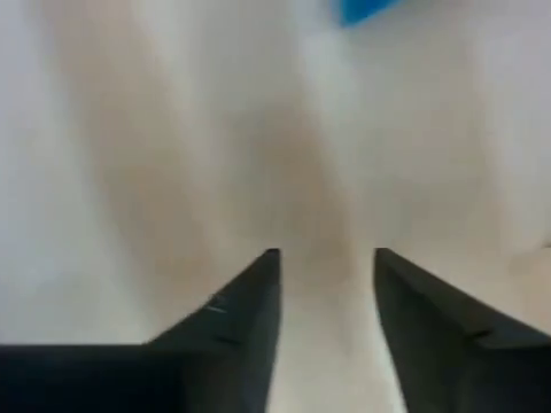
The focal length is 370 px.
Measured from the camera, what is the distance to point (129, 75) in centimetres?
12.3

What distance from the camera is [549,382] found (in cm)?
4.2

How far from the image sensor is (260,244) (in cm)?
12.3

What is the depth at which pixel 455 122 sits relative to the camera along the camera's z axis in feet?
0.354

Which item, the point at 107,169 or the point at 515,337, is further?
the point at 107,169

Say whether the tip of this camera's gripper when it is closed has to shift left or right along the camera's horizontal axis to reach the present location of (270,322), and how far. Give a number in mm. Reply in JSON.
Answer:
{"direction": "left", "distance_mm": 19}

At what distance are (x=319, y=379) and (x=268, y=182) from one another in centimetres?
6.9

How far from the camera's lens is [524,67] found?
0.103m

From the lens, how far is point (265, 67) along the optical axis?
0.379 ft

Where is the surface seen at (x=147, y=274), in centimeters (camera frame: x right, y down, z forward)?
(-4.4, 2.4, 13.2)

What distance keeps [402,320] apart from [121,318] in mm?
100

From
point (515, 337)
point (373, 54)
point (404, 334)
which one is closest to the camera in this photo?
point (515, 337)

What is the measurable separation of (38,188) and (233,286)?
9.5 cm

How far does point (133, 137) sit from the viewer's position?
12.6 cm

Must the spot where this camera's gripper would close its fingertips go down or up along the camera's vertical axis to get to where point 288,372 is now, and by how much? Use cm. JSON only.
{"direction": "down", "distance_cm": 3.9}

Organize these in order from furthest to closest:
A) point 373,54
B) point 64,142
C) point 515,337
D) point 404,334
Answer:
point 64,142 → point 373,54 → point 404,334 → point 515,337

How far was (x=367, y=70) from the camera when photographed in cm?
11.0

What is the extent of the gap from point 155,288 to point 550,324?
0.130 meters

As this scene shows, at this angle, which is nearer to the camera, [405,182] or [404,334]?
[404,334]

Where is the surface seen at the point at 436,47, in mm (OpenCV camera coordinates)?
(48, -47, 106)

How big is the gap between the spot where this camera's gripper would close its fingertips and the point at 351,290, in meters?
0.017

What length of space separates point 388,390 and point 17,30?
172mm

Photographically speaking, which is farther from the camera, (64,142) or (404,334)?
(64,142)

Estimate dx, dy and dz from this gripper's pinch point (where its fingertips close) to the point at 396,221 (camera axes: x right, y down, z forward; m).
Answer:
(0.020, -0.013, 0.007)

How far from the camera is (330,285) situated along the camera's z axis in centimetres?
12.1

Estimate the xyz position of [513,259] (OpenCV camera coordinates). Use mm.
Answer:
(74, 17, 110)

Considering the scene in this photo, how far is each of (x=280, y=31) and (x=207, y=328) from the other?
90mm
